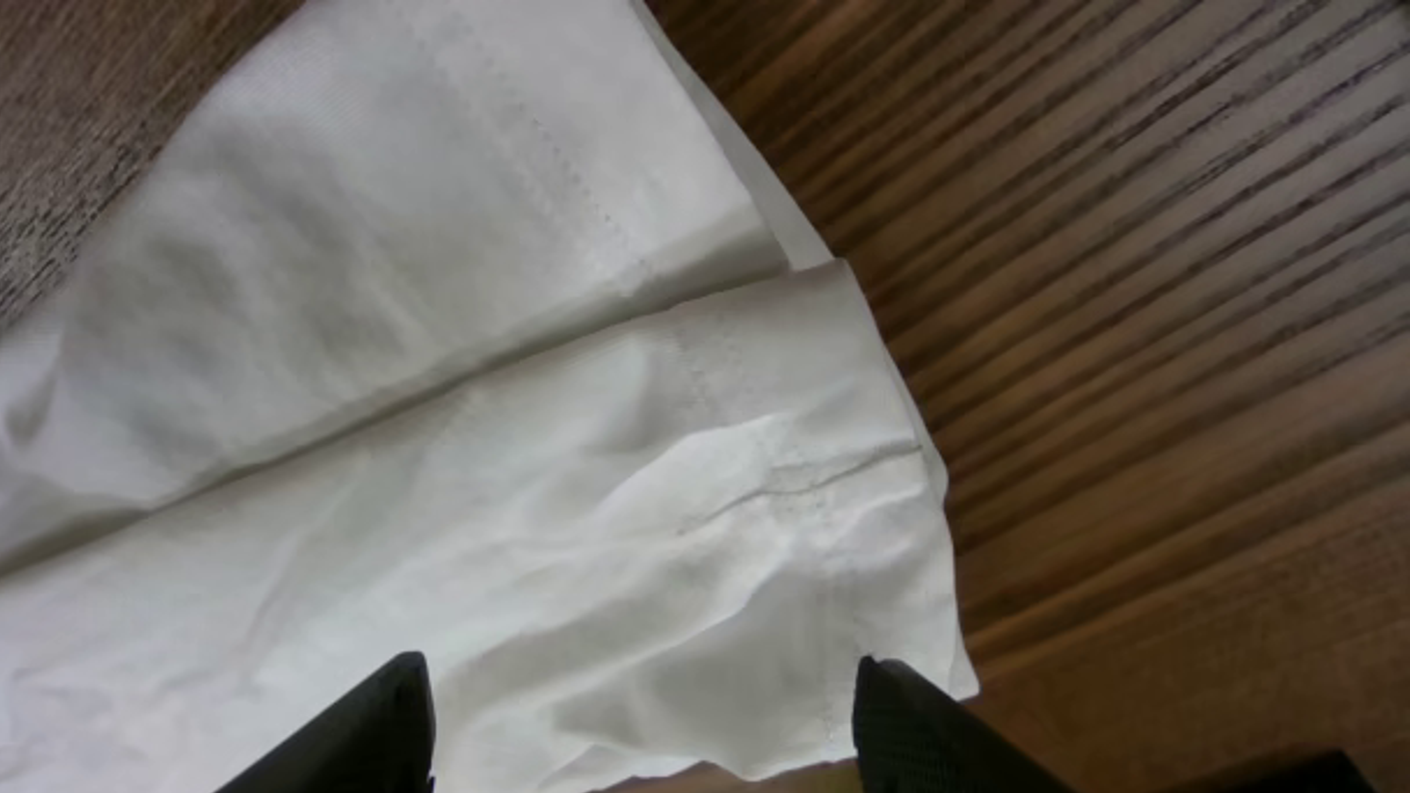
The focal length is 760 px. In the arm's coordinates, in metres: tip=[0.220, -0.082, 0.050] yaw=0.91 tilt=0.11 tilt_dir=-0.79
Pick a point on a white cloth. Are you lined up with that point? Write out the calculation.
White cloth: at (613, 511)
Where the gripper would land: (666, 457)
Offset right in the picture ~ -0.010 m
Offset up in the picture ~ -0.014 m
Picture right, in the arm's axes = (cos(yaw), sin(yaw)) = (cos(0.91), sin(0.91)) = (0.614, 0.790)
Picture up, in the arm's axes = (-sin(yaw), cos(yaw)) = (-0.790, 0.614)
Move = offset right * picture right + offset up * picture up = -0.010 * (0.614, 0.790) + (-0.014) * (-0.790, 0.614) = (0.005, -0.016) m
New position = tip + move = (0.220, -0.082) + (0.005, -0.016) = (0.225, -0.098) m
Length of the move = sqrt(0.005**2 + (-0.016)**2) = 0.017 m
Lined up (within 0.02 m)? 0.017 < 0.02, so yes
